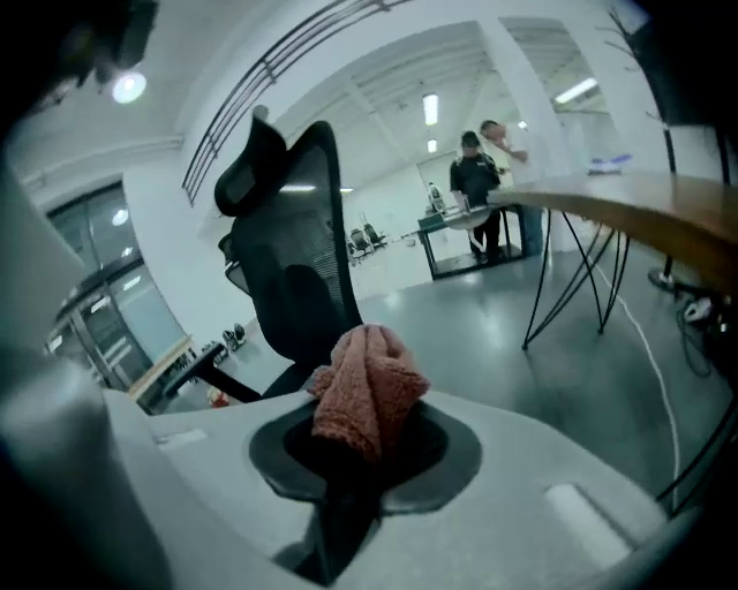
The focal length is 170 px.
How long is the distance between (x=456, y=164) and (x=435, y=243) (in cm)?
267.7

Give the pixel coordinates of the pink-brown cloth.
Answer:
(366, 387)

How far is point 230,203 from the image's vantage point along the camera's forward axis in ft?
1.33

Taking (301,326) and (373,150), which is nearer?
(301,326)

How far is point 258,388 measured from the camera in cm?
133.4

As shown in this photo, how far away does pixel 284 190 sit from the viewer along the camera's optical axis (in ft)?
1.07

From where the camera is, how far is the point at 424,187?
5390mm

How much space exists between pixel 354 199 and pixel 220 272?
5.20 meters

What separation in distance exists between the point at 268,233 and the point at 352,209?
22.255 ft

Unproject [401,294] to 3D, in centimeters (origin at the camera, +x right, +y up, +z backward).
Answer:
(32.2, 1.8, -181.2)

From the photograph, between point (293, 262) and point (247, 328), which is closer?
point (293, 262)

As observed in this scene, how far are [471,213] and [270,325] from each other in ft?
5.63

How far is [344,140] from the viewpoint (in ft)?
8.46

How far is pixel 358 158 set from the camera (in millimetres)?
3554

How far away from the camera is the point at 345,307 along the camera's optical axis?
33.0 cm

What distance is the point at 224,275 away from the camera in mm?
3085

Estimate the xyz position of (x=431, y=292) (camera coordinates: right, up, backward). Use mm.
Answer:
(563, 38, -1568)

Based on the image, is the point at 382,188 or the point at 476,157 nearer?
the point at 476,157
